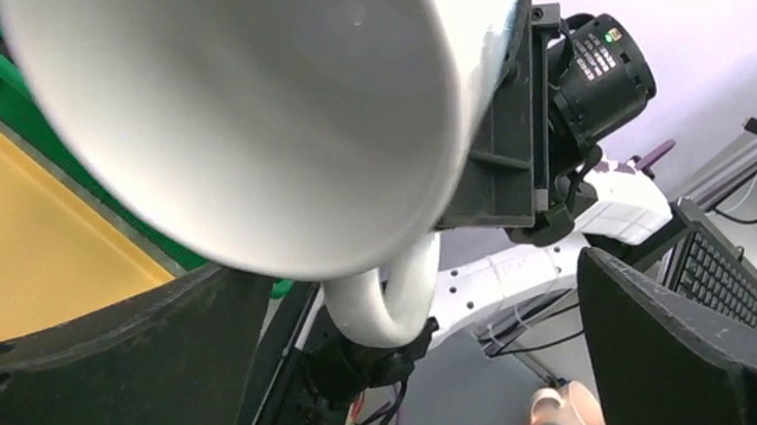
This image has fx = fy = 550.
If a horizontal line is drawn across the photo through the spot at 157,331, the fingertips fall above it.
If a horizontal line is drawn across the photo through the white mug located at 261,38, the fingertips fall below it.
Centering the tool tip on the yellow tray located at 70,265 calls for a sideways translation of 30.7 cm left.
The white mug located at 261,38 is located 6.9 cm from the end effector's fingertips.
